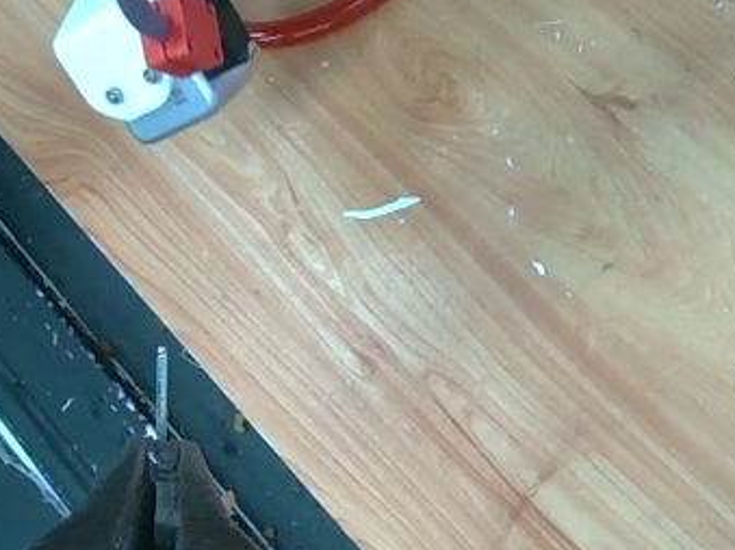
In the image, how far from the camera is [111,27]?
0.907ft

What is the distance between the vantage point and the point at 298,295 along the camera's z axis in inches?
16.74

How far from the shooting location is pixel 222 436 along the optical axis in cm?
44.2

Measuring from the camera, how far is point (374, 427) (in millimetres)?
409

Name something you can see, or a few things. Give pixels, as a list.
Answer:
- thin key [161, 395]

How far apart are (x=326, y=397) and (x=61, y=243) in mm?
171

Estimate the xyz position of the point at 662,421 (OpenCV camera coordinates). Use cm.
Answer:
(11.1, 5.7, 38.1)

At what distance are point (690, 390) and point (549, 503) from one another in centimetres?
6.9

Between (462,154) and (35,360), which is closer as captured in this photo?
(462,154)

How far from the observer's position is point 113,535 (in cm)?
9.7

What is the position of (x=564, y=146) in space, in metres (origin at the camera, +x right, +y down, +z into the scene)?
(0.077, -0.052, 0.403)

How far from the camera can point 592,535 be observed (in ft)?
1.252

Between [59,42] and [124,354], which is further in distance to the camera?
[124,354]

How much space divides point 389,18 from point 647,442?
0.689 ft

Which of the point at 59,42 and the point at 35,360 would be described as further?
the point at 35,360

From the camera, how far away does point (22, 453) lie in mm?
450

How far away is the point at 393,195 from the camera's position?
0.419 meters

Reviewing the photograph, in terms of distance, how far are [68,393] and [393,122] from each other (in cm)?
20.5
